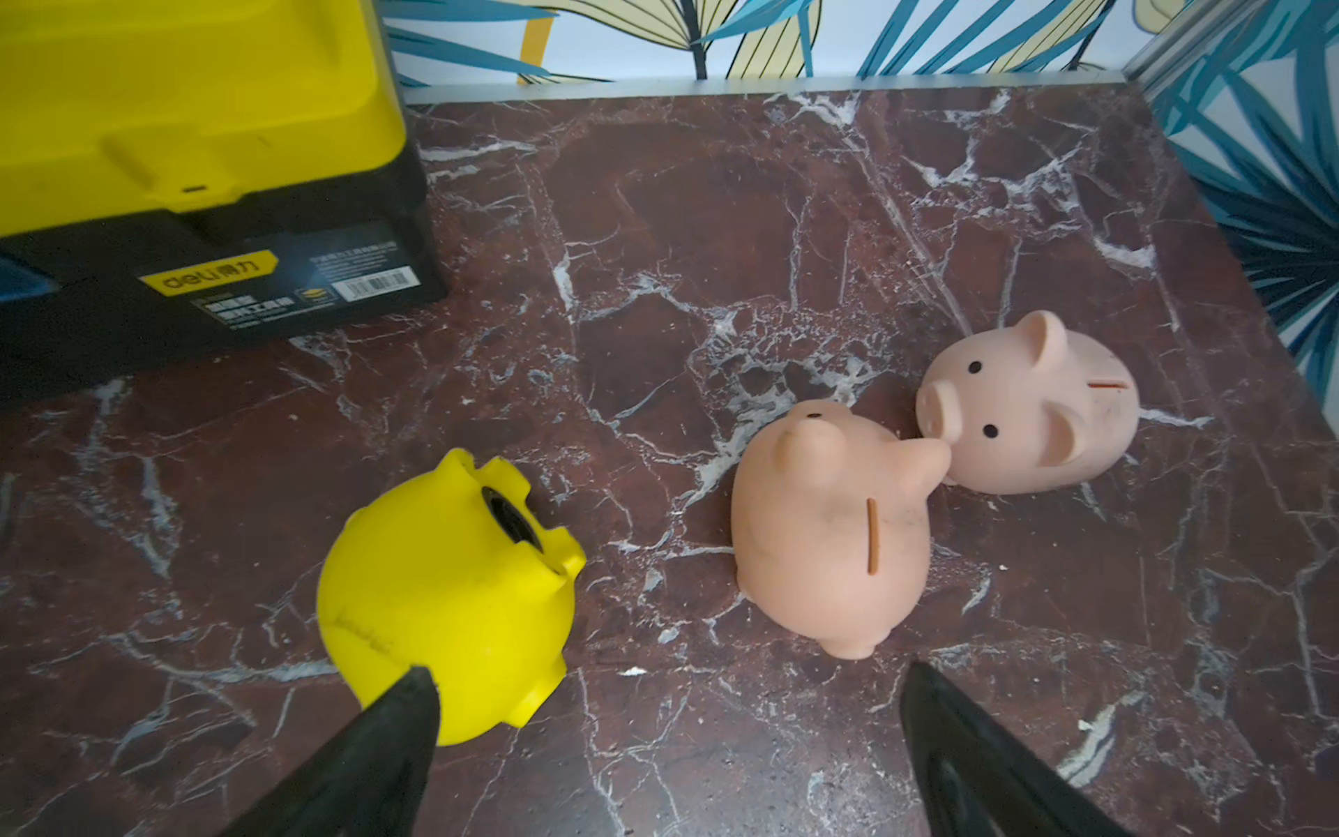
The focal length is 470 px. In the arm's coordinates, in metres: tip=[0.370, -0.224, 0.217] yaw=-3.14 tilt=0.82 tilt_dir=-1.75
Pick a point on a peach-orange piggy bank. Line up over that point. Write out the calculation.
Peach-orange piggy bank: at (830, 524)
Spot straight below the gripper: (603, 621)
Gap right in the image ≈ 0.096 m
Gap up in the image ≈ 0.043 m
Image right, in the arm's axes = (cos(yaw), sin(yaw)) = (cos(-3.14), sin(-3.14)) = (-1.000, -0.002)
Image up, in the arm's axes = (-sin(yaw), cos(yaw)) = (0.002, -1.000)
Move = gap right * image right + gap up * image up = 0.096 * (-1.000, -0.002) + 0.043 * (0.002, -1.000) = (-0.096, -0.043) m
New position = tip + move = (0.370, -0.224) + (-0.096, -0.043) = (0.274, -0.267) m
Distance to move = sqrt((-0.096)^2 + (-0.043)^2) = 0.105 m
Already lined up (within 0.02 m)? 0.105 >= 0.02, so no
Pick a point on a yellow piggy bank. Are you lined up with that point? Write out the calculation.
Yellow piggy bank: at (448, 577)
Spot straight below the gripper: (603, 621)
Gap right in the image ≈ -0.069 m
Gap up in the image ≈ 0.021 m
Image right, in the arm's axes = (cos(yaw), sin(yaw)) = (cos(-3.14), sin(-3.14)) = (-1.000, -0.002)
Image up, in the arm's axes = (-sin(yaw), cos(yaw)) = (0.002, -1.000)
Move = gap right * image right + gap up * image up = -0.069 * (-1.000, -0.002) + 0.021 * (0.002, -1.000) = (0.069, -0.021) m
New position = tip + move = (0.370, -0.224) + (0.069, -0.021) = (0.439, -0.245) m
Distance to move = sqrt(0.069^2 + (-0.021)^2) = 0.072 m
Lined up (within 0.02 m)? 0.072 >= 0.02, so no
